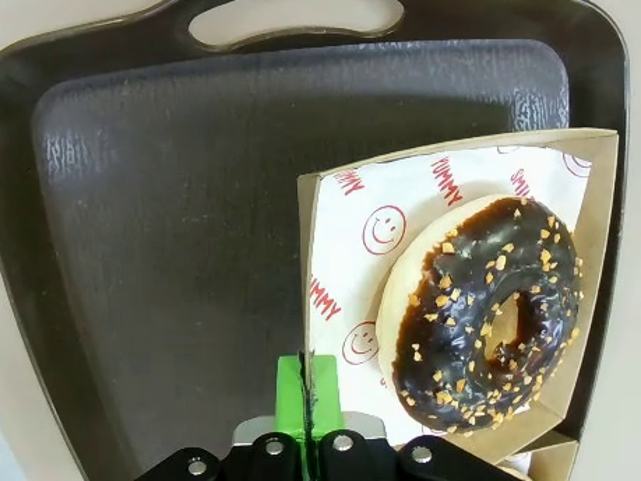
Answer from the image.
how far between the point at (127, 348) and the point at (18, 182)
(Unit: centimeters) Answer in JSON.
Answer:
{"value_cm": 9.9}
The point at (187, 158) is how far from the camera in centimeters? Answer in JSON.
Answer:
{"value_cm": 21.4}
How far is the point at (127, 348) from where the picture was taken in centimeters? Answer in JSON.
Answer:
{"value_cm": 24.2}
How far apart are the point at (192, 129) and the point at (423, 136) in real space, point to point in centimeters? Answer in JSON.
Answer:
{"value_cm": 10.2}
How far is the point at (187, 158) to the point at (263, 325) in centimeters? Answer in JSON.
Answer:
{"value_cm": 8.8}
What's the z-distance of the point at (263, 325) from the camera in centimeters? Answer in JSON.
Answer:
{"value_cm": 24.4}
